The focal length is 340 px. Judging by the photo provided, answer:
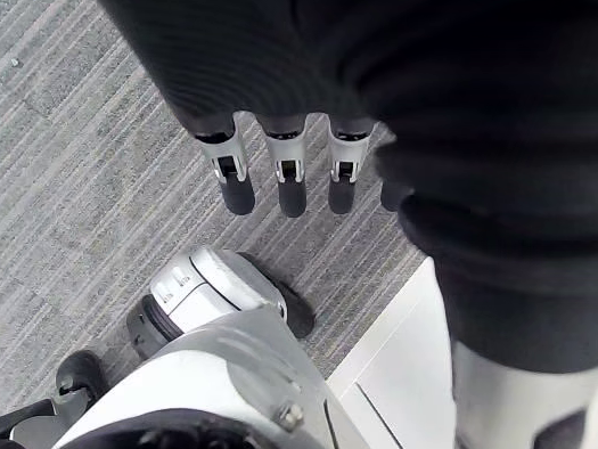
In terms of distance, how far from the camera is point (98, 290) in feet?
1.824

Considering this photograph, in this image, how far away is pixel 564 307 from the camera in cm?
5.6

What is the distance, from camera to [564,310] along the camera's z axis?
0.056m

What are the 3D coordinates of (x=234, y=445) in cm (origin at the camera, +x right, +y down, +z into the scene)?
(-1.8, 6.3, 10.1)

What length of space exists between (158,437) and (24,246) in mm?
579

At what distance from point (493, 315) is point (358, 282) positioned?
50.2 centimetres

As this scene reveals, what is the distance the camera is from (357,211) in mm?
551

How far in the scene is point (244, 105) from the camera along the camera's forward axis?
9.8 centimetres

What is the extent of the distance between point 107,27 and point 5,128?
205 mm

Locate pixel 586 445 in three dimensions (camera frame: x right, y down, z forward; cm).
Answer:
(19.5, 15.0, 21.2)

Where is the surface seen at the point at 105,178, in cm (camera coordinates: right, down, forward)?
(-28.3, -6.8, 54.7)

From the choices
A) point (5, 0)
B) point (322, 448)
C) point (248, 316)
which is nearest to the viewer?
point (322, 448)

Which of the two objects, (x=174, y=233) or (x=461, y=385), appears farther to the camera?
(x=174, y=233)

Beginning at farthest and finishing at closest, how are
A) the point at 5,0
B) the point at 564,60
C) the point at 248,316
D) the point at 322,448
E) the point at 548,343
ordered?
the point at 5,0, the point at 248,316, the point at 322,448, the point at 548,343, the point at 564,60

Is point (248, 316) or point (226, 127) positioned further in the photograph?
point (248, 316)

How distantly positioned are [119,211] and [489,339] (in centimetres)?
57.3

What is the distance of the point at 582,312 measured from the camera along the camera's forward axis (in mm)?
55

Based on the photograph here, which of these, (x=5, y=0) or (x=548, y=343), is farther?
(x=5, y=0)

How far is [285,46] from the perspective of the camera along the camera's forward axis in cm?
6.7

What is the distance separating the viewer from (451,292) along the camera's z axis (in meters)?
0.070

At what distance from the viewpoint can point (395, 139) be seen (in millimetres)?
65

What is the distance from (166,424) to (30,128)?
23.31 inches

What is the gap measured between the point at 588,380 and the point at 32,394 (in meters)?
0.720
